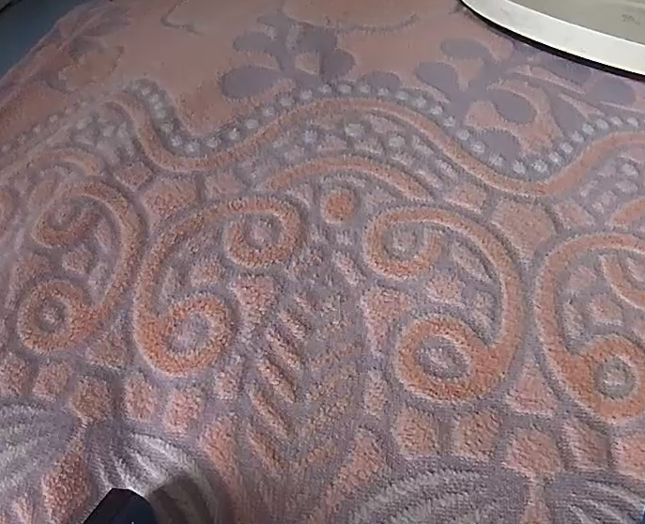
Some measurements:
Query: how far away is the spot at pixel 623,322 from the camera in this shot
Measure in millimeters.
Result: 121 mm
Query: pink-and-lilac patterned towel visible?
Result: yes
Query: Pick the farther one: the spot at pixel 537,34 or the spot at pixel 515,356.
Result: the spot at pixel 537,34
